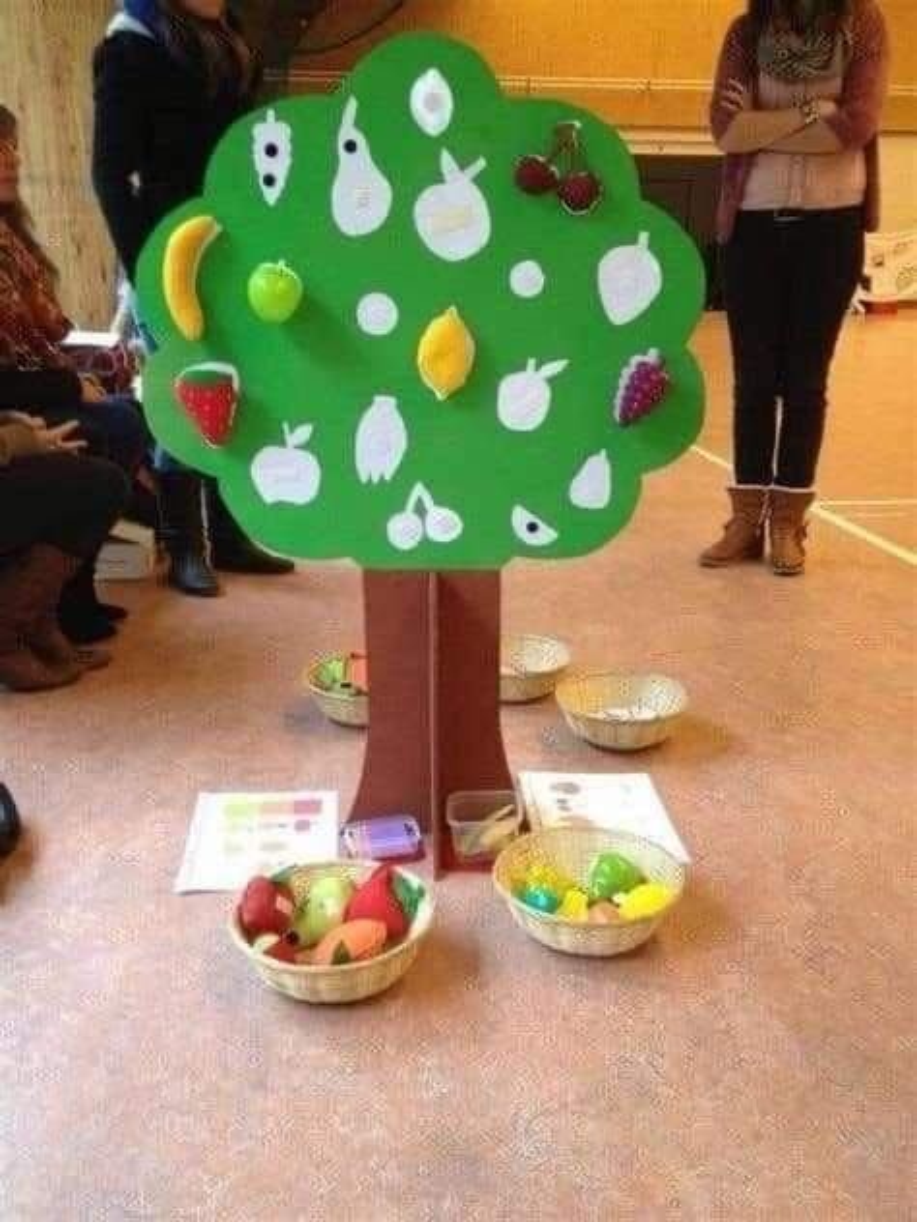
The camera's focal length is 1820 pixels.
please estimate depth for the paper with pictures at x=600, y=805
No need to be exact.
The paper with pictures at x=600, y=805 is at a depth of 10 ft.
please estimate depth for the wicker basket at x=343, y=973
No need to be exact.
The wicker basket at x=343, y=973 is at a depth of 8 ft.
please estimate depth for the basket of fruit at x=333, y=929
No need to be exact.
The basket of fruit at x=333, y=929 is at a depth of 9 ft.
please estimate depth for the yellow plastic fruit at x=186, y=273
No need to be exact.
The yellow plastic fruit at x=186, y=273 is at a depth of 9 ft.
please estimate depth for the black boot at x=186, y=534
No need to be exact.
The black boot at x=186, y=534 is at a depth of 14 ft.
